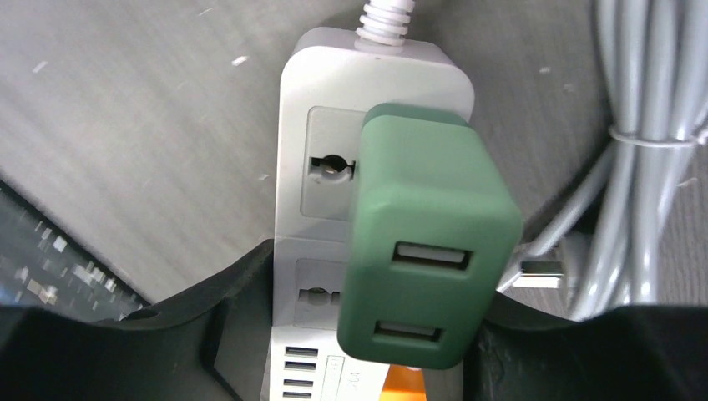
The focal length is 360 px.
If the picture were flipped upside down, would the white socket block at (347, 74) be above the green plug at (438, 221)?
no
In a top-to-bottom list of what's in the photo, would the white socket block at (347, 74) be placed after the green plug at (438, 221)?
no
